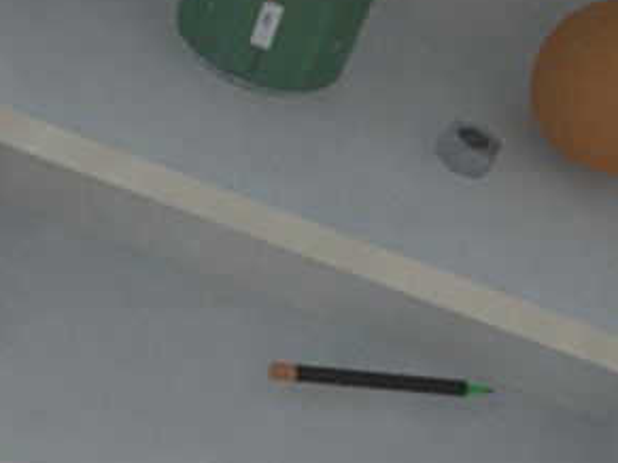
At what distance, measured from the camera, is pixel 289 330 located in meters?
0.611

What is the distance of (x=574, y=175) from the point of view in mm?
472

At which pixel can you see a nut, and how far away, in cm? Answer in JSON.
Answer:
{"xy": [468, 149], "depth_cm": 44.1}

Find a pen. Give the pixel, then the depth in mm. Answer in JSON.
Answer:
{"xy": [374, 381], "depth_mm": 594}

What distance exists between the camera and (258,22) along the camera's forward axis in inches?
16.58

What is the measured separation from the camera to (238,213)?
399 mm
